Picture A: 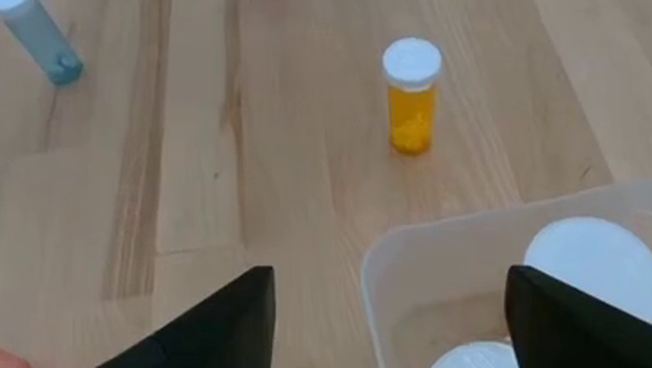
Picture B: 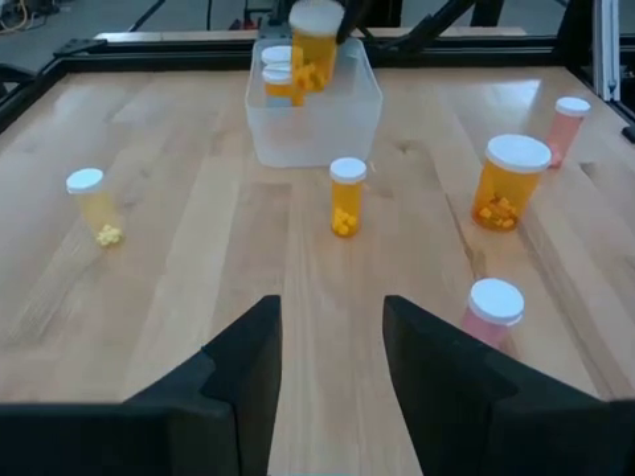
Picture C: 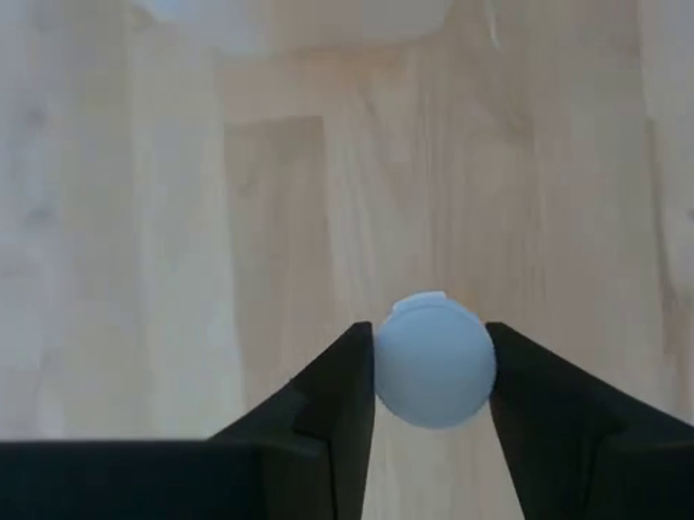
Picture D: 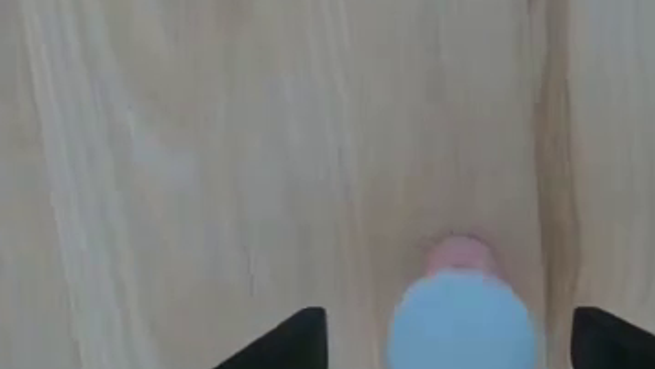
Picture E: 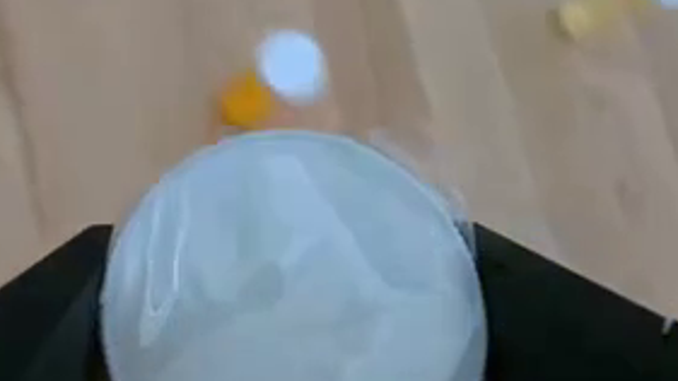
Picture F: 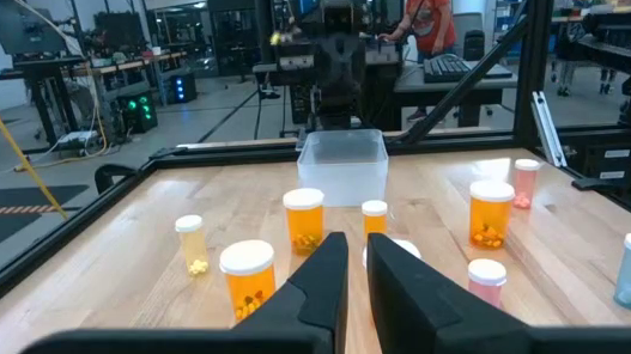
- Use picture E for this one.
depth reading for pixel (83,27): 31.8cm
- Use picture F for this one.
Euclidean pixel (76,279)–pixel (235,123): 367.0cm
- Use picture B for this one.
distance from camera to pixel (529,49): 61.4cm
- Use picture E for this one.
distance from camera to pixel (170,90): 33.2cm
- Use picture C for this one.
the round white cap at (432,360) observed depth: 9.6cm
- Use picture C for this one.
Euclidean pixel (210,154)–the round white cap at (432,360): 16.2cm
